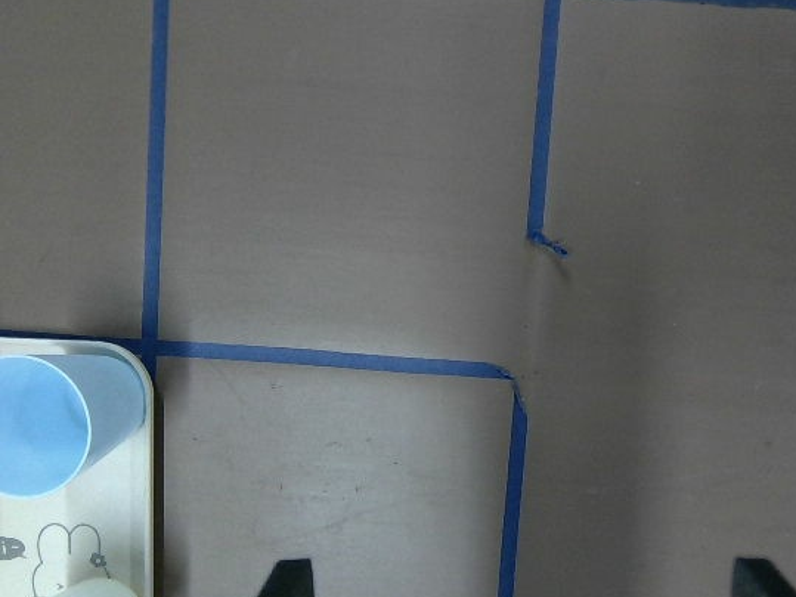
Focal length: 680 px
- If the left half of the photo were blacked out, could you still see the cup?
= no
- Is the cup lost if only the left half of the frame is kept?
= no
